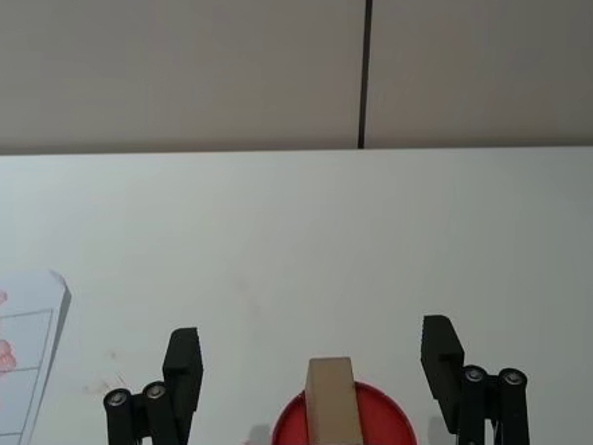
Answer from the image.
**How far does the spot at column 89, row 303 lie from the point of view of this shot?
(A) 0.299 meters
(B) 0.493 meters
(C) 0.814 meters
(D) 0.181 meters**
A

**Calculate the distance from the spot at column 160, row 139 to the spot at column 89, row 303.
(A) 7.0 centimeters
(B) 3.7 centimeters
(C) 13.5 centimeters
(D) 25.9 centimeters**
C

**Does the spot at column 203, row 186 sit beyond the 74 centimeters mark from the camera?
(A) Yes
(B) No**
B

